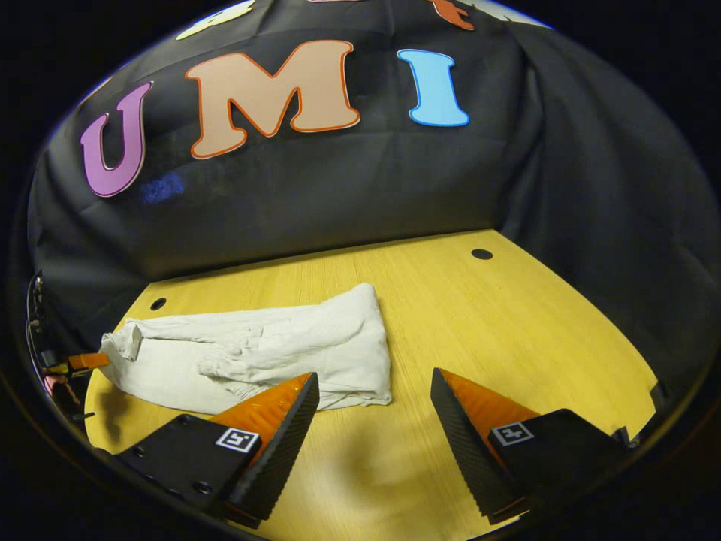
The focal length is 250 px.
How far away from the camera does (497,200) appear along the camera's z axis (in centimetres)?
62.7

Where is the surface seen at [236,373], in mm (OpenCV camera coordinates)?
(-161, 149, 254)

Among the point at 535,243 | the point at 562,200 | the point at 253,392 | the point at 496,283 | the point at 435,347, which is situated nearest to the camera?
the point at 253,392

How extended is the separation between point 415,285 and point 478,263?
182mm

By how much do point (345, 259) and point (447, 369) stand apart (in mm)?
399

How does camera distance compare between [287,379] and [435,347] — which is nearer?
[287,379]

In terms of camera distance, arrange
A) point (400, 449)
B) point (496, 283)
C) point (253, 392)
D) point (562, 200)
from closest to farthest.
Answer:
point (400, 449) → point (253, 392) → point (496, 283) → point (562, 200)

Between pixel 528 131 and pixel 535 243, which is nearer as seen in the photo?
pixel 528 131

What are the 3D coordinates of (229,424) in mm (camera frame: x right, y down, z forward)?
(-62, 80, 77)

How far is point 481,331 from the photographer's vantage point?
0.344 m

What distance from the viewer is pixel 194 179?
423 millimetres

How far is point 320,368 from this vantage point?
0.874 ft

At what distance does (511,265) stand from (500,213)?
0.876 ft

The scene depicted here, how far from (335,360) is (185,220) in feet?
1.745

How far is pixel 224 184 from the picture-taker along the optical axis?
459mm

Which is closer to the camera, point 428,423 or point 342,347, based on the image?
point 428,423

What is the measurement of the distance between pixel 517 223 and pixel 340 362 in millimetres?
788

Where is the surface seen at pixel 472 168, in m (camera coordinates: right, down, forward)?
(0.303, -0.319, 0.553)

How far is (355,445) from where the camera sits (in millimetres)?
208

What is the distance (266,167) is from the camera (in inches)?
18.29

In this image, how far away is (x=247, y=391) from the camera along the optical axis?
0.255 metres

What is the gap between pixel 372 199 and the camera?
56.5cm

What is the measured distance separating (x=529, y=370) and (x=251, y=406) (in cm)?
35.1
